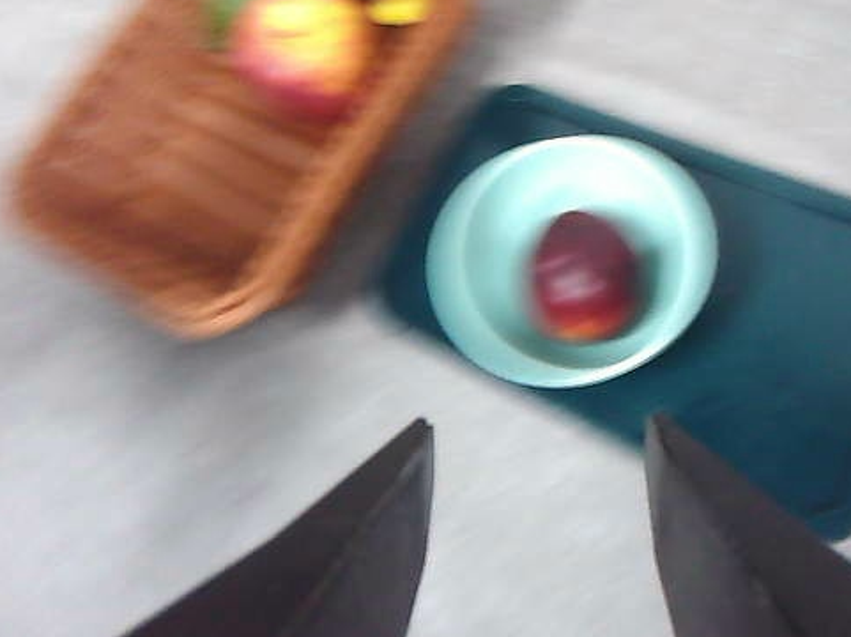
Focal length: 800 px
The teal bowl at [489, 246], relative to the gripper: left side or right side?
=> left
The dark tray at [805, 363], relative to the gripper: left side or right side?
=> right
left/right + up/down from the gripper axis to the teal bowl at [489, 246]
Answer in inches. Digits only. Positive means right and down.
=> -0.9, 2.6
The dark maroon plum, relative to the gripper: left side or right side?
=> right
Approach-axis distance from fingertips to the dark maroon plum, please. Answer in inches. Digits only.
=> 8.6
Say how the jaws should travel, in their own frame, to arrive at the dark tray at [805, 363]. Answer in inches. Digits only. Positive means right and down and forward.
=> 4.9, 4.4, 8.8
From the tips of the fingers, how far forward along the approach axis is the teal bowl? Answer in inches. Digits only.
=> 10.3
